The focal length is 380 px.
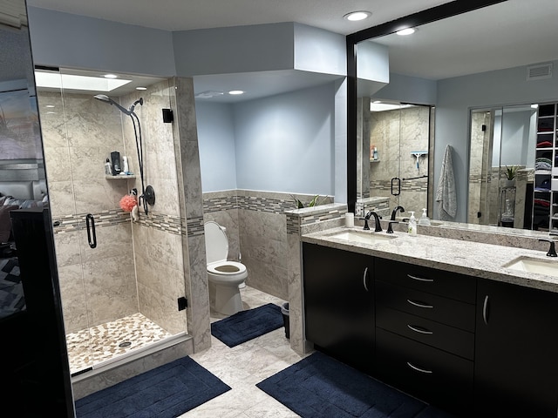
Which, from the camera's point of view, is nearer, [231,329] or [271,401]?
[271,401]

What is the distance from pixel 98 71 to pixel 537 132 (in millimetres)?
2702

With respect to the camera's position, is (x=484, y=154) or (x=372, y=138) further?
(x=372, y=138)

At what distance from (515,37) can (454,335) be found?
176 centimetres

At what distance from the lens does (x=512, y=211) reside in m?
2.31

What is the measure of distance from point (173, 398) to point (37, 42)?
2.32 m

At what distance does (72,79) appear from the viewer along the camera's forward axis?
2973 mm

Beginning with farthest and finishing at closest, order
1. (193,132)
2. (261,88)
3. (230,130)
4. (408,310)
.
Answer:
(230,130) → (261,88) → (193,132) → (408,310)

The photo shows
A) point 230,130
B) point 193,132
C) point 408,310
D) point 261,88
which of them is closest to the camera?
point 408,310

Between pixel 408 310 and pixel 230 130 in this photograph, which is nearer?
pixel 408 310

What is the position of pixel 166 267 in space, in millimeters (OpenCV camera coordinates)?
(-950, 499, 3209)

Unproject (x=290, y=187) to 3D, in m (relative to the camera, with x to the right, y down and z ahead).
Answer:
(0.12, -0.21, 3.79)

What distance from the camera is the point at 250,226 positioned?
4.26 m

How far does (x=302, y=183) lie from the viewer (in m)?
3.65

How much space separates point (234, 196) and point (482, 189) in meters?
2.67

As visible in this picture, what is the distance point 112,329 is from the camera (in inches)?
134

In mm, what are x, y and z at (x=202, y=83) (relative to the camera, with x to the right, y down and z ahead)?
(-606, -1001, 3008)

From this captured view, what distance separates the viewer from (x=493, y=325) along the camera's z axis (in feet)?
6.19

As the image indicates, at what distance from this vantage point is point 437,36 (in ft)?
8.21

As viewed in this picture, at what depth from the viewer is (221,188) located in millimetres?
4277

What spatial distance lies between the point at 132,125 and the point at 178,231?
1.04 metres

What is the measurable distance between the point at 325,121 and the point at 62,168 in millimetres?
2193

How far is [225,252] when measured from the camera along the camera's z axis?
3.90m
